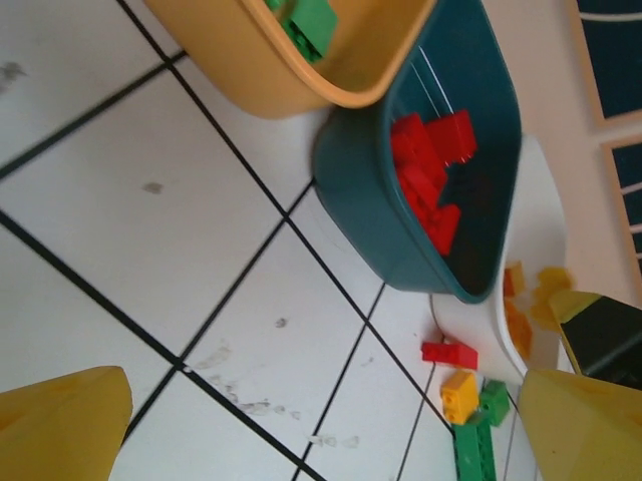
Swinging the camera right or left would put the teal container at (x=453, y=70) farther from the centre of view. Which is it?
Left.
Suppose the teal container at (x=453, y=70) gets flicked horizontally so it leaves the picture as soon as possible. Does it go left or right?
Right.
